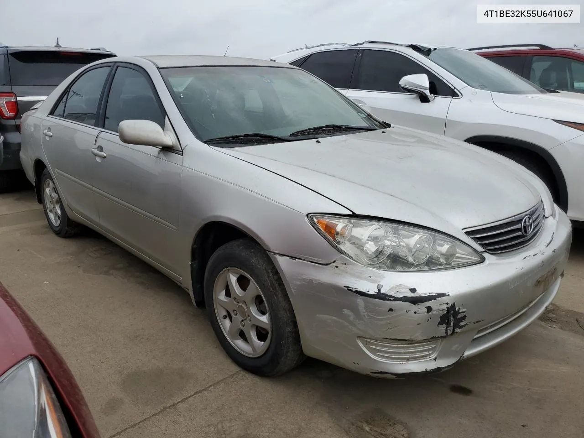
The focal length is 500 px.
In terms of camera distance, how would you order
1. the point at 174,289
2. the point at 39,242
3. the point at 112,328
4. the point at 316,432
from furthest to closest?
the point at 39,242, the point at 174,289, the point at 112,328, the point at 316,432

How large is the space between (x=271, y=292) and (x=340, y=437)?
66 cm

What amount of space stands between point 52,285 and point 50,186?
3.98 ft

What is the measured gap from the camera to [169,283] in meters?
3.56

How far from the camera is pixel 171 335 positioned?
2867 mm

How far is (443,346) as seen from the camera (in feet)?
6.51

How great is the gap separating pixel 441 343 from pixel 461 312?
0.16 m

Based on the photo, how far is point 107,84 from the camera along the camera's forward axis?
11.6ft

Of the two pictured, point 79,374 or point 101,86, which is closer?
point 79,374

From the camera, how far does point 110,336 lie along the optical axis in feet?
9.32

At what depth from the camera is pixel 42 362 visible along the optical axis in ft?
3.88

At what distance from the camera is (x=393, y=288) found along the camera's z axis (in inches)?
73.4

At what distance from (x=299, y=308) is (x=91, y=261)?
95.8 inches

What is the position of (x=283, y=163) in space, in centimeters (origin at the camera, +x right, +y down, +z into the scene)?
(-4, -26, 235)

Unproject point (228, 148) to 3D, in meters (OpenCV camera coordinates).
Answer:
(-0.32, -0.36, 2.56)

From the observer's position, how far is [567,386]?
7.80 feet

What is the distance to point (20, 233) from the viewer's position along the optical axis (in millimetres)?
4586

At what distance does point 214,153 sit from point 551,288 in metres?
1.82

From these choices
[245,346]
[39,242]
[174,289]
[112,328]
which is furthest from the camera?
[39,242]

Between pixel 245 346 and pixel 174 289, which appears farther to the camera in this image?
pixel 174 289

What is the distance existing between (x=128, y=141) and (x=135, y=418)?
1.39 meters

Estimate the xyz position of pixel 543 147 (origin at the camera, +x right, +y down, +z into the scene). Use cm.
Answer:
(195, -55, 388)

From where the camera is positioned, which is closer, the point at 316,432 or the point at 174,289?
the point at 316,432
